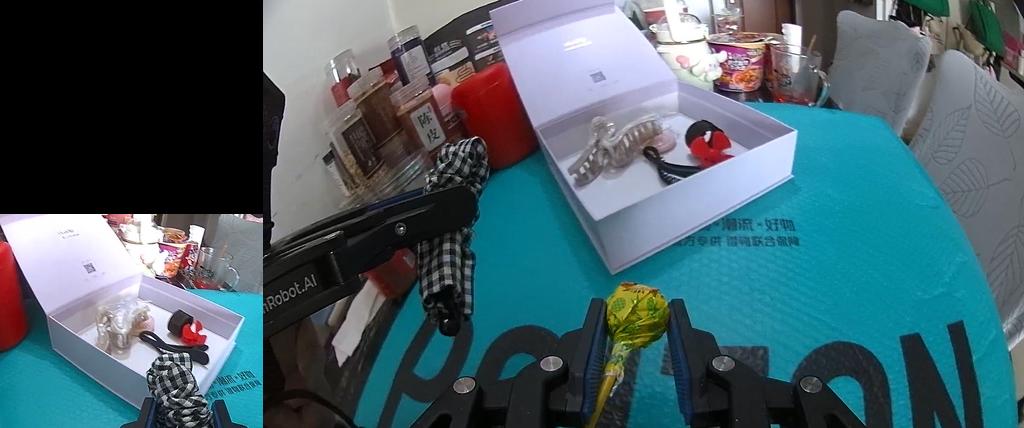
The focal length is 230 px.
Determine the distance from the checked scrunchie located at (183, 406) to the surface at (179, 424). Answer in millimeters. Format: JSON
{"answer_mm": 8}
how far behind the surface at (75, 338), depth-wise, is the surface at (40, 242)? Answer in millimeters. Format: JSON
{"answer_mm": 67}
Checking: how far is the checked scrunchie located at (183, 406) from my camera right now? Answer in millimeters. Format: JSON
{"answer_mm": 98}
am i right that the surface at (46, 286) is further from camera than the surface at (179, 424)
Format: JSON
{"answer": true}
Say how far the surface at (46, 286) is from the surface at (40, 242). Answer in millimeters. Format: JSON
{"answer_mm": 89}
